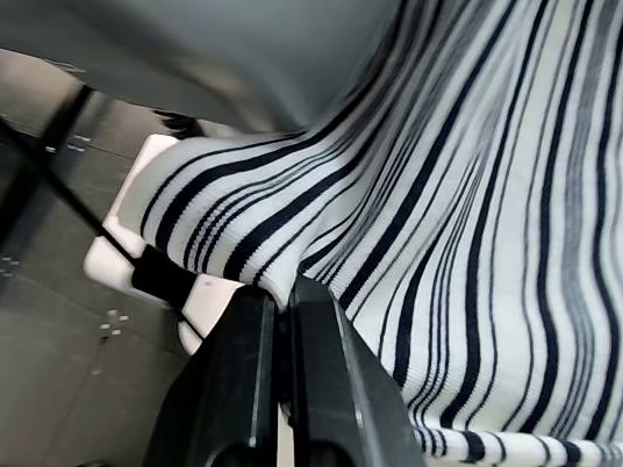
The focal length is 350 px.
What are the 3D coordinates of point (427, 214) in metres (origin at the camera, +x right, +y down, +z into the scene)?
(0.038, -0.006, 0.121)

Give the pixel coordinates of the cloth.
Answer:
(477,196)

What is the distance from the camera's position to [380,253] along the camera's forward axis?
0.116m

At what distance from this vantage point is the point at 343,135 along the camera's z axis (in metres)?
0.139

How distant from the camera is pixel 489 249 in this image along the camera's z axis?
4.67 inches

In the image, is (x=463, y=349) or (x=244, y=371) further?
(x=463, y=349)

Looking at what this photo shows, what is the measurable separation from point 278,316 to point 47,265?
105.2cm

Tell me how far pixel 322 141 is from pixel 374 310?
0.220 ft

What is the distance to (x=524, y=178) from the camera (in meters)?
0.129

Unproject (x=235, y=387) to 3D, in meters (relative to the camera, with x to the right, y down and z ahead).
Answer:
(-0.013, 0.026, 0.058)

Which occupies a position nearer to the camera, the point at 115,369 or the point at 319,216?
the point at 319,216

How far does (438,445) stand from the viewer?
0.089m

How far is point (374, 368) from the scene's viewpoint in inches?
2.53

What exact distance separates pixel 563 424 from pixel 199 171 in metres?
0.123

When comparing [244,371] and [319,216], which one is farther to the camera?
[319,216]

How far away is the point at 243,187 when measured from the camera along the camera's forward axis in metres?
0.101

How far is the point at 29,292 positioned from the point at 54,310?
0.294ft

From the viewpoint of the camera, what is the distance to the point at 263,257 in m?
0.083
